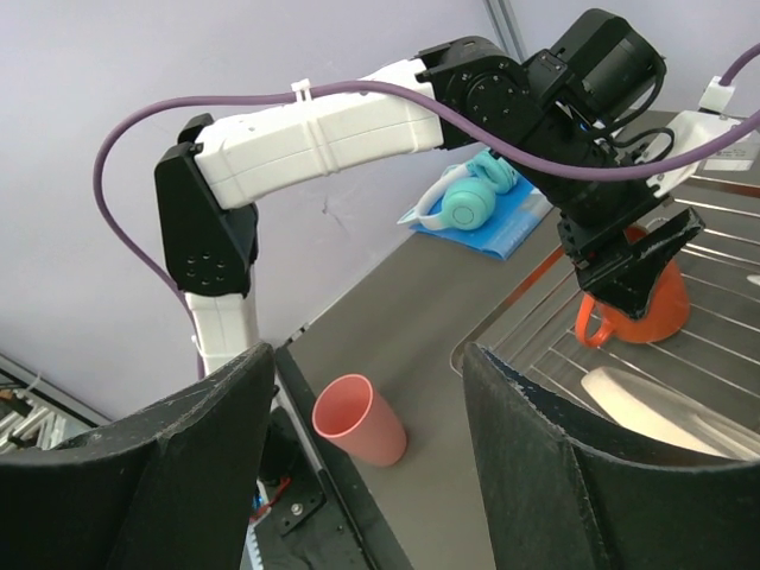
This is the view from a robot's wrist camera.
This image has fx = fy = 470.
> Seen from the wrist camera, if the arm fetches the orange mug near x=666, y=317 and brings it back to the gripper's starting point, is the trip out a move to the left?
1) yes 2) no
2)
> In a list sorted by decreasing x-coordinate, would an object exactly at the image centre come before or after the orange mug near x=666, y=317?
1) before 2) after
2)
